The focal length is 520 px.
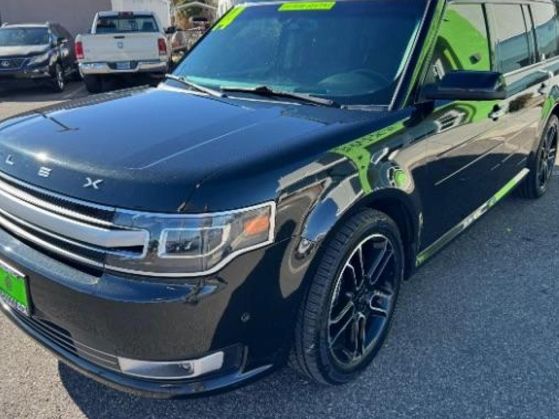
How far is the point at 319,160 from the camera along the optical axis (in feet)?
6.98

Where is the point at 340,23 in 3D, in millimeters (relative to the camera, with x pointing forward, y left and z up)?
(3120, -372, 1132)

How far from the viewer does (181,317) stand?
6.05ft

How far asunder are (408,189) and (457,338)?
0.97 meters

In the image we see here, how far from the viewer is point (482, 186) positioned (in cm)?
365

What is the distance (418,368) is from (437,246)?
2.66 ft

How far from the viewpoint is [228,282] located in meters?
1.88

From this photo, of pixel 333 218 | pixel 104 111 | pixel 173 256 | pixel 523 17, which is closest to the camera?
pixel 173 256

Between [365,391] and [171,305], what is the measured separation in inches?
48.7

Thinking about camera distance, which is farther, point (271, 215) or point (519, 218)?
point (519, 218)

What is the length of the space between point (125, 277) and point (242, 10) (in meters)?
2.53

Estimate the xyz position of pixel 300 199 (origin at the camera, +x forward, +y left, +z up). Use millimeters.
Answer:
(2034, -82, 40)

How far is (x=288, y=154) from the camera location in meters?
2.06

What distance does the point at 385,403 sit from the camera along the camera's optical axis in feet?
8.23

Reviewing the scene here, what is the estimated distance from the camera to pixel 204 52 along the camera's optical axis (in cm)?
361

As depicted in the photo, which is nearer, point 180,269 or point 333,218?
point 180,269

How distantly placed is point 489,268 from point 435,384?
1.49 m

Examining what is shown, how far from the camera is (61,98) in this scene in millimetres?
12163

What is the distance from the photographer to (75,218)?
76.4 inches

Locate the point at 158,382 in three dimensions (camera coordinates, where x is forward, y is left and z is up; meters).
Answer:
(1.99, 0.46, -0.66)

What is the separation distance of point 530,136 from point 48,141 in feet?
12.7

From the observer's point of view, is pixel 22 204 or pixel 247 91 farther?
pixel 247 91

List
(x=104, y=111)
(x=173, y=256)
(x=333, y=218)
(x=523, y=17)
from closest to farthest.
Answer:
1. (x=173, y=256)
2. (x=333, y=218)
3. (x=104, y=111)
4. (x=523, y=17)
